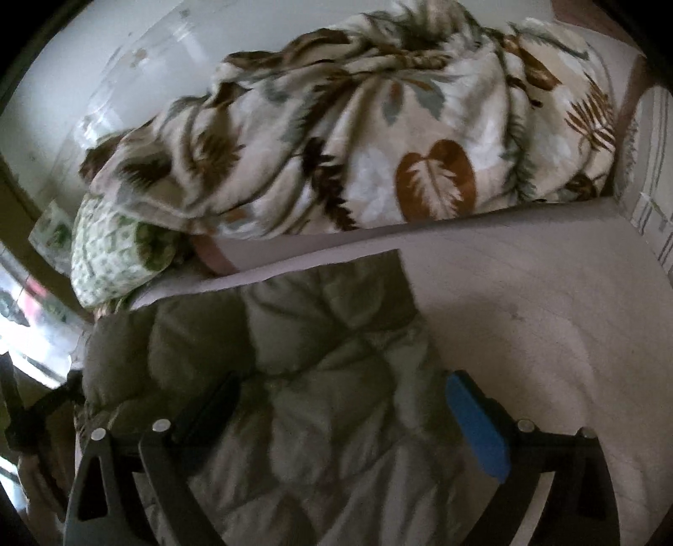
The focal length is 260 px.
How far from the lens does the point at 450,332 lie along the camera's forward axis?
0.835 feet

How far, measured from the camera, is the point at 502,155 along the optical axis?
0.234m

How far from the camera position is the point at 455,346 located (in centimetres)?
24.4

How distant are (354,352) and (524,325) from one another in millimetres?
197

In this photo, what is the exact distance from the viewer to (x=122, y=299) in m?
0.471

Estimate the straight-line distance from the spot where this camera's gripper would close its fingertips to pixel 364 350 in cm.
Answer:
5.3

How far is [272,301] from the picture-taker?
0.613 ft

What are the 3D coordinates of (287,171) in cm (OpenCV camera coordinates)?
(-7.3, -16.4, 31.1)

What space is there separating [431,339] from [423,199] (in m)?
0.199

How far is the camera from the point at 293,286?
190 mm

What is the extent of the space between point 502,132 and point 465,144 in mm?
53

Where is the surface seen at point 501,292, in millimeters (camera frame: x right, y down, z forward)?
(184, -3, 259)

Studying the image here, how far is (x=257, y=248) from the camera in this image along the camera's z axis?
1.350 ft

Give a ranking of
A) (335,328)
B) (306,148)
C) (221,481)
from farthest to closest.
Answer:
1. (306,148)
2. (335,328)
3. (221,481)

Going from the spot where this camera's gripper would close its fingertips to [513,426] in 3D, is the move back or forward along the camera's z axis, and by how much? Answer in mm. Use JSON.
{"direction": "back", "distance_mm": 65}

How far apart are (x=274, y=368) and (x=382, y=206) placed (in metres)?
0.250

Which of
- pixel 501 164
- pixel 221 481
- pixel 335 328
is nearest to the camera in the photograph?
pixel 221 481

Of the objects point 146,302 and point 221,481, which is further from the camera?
point 146,302

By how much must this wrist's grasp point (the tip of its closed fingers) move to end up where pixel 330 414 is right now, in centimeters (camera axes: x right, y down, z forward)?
(-0.8, 3.7, 1.8)

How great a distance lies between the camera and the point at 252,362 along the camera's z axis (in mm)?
180

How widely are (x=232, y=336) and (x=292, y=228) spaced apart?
0.743 feet

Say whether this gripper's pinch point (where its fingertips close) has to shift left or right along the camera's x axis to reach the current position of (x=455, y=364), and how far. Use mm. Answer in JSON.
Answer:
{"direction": "right", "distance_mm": 111}

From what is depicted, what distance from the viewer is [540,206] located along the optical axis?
311 millimetres

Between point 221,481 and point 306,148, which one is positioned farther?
point 306,148

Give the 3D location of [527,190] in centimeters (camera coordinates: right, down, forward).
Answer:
(24.1, -13.7, 25.3)

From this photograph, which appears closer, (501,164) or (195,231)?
(501,164)

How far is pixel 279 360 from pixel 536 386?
9.20 inches
